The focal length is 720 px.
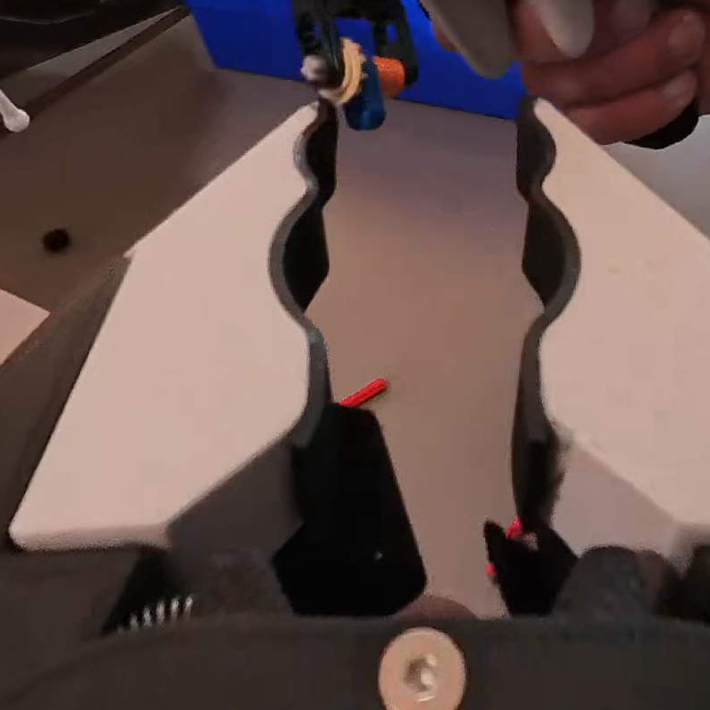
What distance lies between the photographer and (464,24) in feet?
0.582

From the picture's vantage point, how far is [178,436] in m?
0.076

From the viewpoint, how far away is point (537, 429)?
7.3cm

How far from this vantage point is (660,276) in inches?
3.39

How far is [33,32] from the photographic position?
21.65 inches

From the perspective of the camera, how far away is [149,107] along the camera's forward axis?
0.505 metres

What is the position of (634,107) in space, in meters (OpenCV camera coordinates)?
(0.091, -0.081, 0.213)

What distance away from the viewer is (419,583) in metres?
0.274

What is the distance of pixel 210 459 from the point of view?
0.074m

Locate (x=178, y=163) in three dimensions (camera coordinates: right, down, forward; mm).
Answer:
(-112, -127, 455)

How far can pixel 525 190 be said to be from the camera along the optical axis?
12.5 centimetres
